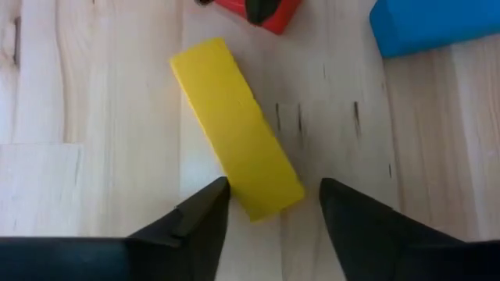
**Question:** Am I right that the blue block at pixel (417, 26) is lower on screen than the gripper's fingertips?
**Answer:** No.

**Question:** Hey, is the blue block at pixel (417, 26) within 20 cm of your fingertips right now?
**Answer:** Yes.

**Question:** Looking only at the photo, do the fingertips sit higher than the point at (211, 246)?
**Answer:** Yes.

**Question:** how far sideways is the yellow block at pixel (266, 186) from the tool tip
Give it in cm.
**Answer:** Should be 0.4 cm to the left.

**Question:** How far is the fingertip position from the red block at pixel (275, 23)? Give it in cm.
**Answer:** My estimate: 7.4 cm.

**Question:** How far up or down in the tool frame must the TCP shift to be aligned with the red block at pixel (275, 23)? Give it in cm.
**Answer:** You'd move 6.7 cm up.

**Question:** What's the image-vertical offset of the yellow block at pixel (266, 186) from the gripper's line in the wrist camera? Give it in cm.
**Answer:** Offset is 0.6 cm up.

